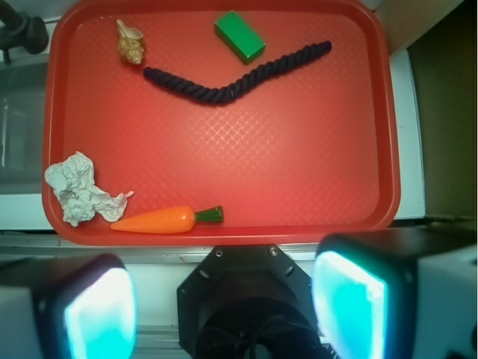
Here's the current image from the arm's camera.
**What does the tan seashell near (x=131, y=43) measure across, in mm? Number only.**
27

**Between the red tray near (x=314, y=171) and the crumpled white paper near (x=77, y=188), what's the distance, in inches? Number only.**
10.4

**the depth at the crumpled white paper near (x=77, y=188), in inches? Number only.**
10.1

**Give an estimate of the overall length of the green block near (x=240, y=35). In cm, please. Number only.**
6.3

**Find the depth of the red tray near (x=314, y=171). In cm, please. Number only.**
28.6

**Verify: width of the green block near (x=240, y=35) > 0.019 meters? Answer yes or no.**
yes

